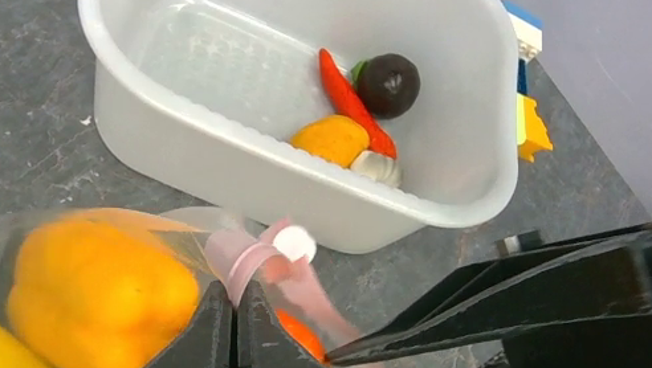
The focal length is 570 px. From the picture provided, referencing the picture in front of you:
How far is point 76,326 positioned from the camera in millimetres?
225

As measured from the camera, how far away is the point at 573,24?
31.91 inches

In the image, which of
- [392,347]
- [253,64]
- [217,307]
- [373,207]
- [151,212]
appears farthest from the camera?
[253,64]

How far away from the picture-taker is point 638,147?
2.591ft

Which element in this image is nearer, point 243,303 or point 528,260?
point 243,303

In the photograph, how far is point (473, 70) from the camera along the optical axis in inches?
22.10

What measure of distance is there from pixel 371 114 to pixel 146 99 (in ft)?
1.018

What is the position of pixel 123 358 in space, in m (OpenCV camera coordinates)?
(-0.083, 0.071, 0.222)

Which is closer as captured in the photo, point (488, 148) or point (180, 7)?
point (488, 148)

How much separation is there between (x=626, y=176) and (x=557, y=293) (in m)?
0.678

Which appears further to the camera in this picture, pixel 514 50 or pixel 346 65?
pixel 346 65

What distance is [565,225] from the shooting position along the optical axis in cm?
69.1

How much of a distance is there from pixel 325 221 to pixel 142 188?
0.511ft

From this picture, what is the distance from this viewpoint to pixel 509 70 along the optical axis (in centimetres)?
52.6

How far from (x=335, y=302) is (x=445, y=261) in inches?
5.43

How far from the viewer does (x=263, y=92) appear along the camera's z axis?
0.571m

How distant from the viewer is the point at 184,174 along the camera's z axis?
0.441 meters

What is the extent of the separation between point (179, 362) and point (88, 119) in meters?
0.434

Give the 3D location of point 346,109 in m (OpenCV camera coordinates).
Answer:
(0.018, -0.074, 0.585)

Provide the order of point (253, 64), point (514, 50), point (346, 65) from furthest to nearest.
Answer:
point (346, 65)
point (253, 64)
point (514, 50)

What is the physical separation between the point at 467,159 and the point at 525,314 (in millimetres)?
325

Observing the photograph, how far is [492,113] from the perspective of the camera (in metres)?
0.512

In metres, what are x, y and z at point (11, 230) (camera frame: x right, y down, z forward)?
(-0.234, 0.034, 0.395)
